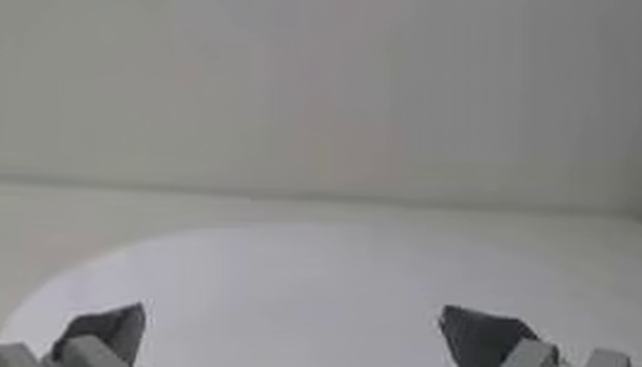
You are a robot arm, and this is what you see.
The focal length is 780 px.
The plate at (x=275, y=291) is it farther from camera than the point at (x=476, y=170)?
nope
